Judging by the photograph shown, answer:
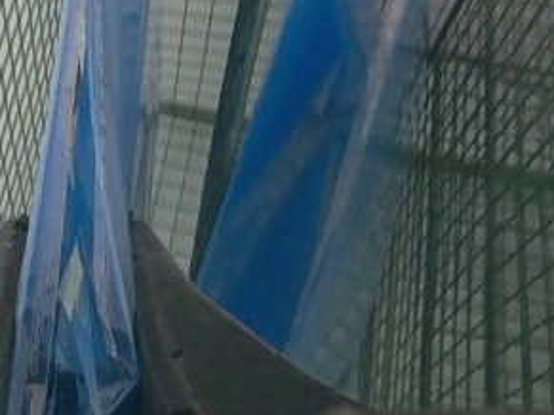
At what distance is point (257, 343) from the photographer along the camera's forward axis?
0.311 feet

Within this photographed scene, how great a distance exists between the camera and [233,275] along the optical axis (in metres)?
0.259

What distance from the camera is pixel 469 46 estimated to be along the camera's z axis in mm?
403

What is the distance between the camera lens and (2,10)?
0.260 meters

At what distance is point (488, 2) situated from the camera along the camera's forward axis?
0.371 metres

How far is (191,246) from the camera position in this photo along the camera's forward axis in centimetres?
43.8

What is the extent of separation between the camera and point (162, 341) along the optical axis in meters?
0.095

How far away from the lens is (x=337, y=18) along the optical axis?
0.910ft

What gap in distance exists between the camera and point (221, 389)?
3.14 inches
